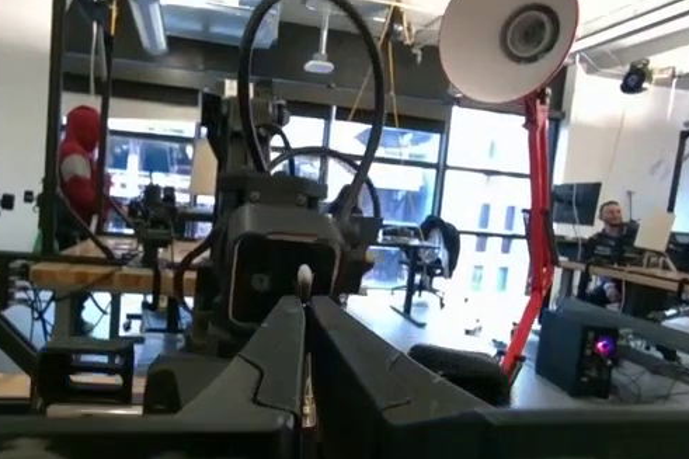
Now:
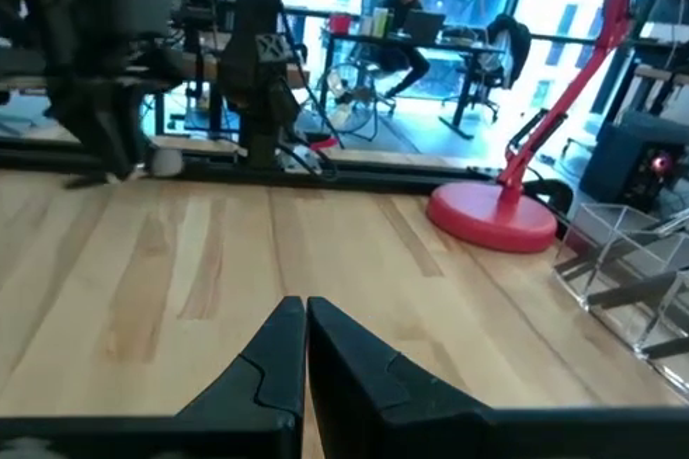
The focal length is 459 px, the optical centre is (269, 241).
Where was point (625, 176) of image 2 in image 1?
[575, 359]
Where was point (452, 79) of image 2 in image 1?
[396, 267]
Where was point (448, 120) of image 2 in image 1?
[399, 308]
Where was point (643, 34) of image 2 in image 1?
[552, 232]
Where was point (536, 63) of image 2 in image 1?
[468, 254]
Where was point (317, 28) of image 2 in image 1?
hidden
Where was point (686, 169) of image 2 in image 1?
[627, 351]
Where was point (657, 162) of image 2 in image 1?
[599, 345]
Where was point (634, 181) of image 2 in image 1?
[585, 364]
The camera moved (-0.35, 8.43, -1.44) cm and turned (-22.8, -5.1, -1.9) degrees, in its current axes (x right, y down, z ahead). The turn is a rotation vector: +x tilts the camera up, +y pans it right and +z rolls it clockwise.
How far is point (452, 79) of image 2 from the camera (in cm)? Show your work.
Match in image 1: (396, 267)
Lens distortion: small
Corrected for the turn = (396, 267) rotated by (22.8, 5.1, 1.9) degrees = (453, 81)
Shift in y = 81 - 79 = 2 px, too small to triangulate
Estimated depth ~ 442.0 cm
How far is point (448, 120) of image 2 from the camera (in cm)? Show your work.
Match in image 1: (399, 308)
Lens distortion: small
Corrected for the turn = (399, 308) rotated by (22.8, 5.1, 1.9) degrees = (449, 127)
Shift in y = 127 - 120 = 7 px, too small to triangulate
Estimated depth ~ 454.3 cm
